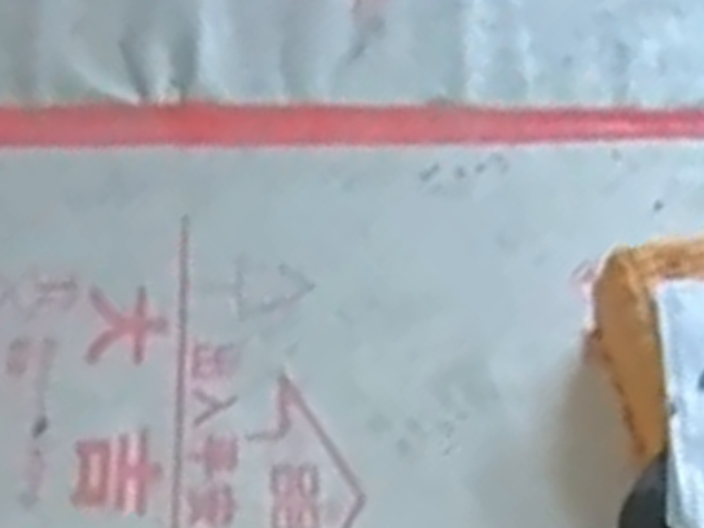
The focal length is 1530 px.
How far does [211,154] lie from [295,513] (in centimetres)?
49.9

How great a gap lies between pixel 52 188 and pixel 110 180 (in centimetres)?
6.7

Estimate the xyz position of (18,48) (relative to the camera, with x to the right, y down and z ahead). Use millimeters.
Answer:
(-415, -267, 1933)

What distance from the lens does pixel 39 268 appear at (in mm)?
1722

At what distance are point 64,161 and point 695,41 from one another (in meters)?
0.804

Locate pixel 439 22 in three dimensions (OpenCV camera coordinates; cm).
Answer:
(11.2, -31.1, 198.7)

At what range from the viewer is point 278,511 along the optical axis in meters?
1.526

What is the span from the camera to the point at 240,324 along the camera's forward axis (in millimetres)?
1672

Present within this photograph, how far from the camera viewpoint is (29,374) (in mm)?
1652

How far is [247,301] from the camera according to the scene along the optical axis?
1.685 m

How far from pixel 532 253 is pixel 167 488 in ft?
1.623

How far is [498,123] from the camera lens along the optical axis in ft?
6.134

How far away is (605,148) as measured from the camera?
1840mm

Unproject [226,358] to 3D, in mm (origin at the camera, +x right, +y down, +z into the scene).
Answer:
(-135, 102, 1653)

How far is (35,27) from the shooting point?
1961 millimetres

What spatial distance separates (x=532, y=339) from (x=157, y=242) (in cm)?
43.4

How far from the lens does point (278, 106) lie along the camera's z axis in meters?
1.889
